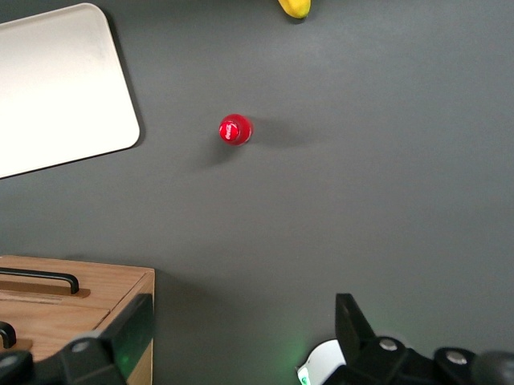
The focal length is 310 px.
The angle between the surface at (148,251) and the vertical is 90 degrees.
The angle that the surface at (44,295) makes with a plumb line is 1 degree.
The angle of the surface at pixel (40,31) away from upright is 88 degrees.
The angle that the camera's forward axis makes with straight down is 12 degrees.
